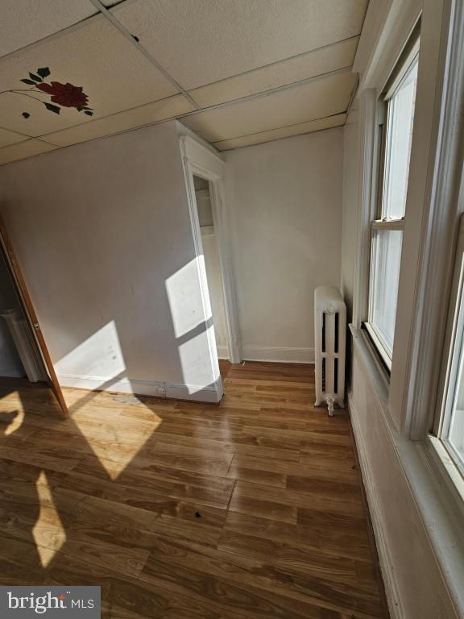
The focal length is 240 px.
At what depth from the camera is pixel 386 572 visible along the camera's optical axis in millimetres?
1043

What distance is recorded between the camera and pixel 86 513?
1.50 metres

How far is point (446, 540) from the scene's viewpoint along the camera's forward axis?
0.59 metres

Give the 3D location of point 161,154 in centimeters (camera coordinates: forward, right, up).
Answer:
(184, -54, 120)

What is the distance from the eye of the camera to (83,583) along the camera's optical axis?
46.1 inches

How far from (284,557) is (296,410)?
1081mm

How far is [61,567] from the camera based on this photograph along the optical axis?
124cm

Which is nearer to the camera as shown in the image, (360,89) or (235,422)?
(360,89)

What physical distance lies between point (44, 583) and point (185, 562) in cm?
70

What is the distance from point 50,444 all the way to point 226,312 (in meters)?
2.05

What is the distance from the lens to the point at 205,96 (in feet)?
4.98

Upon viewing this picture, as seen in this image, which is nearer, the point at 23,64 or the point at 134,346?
the point at 23,64

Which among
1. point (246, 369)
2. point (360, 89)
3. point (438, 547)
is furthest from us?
point (246, 369)

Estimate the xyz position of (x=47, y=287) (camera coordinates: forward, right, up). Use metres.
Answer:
(2.55, -1.97, 0.24)

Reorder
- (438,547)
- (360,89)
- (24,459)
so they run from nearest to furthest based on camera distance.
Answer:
(438,547)
(360,89)
(24,459)

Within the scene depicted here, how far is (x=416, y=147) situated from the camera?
2.38 ft

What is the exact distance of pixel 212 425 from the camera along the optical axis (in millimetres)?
2109

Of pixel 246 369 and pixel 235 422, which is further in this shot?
pixel 246 369

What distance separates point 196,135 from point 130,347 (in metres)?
2.10

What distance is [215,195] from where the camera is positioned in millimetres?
2549

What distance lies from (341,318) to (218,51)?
1764 millimetres

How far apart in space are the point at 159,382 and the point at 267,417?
45.6 inches

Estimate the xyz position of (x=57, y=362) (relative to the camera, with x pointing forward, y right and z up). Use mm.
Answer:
(2830, -2066, -625)
